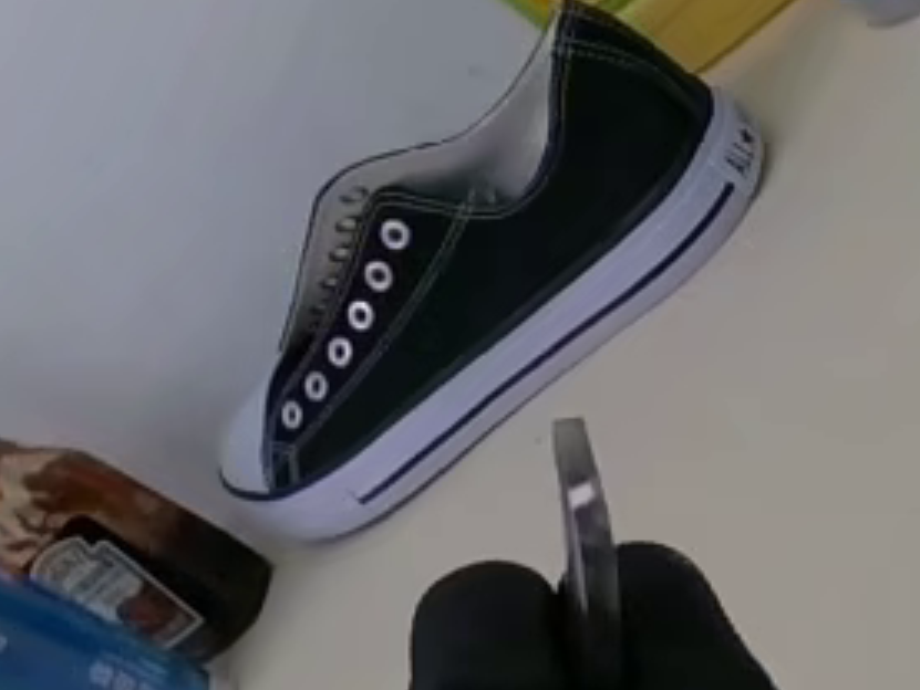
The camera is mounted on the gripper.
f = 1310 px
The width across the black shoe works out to 100 millimeters.
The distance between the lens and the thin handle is 86 millimeters.
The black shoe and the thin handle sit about 360 millimeters from each other.
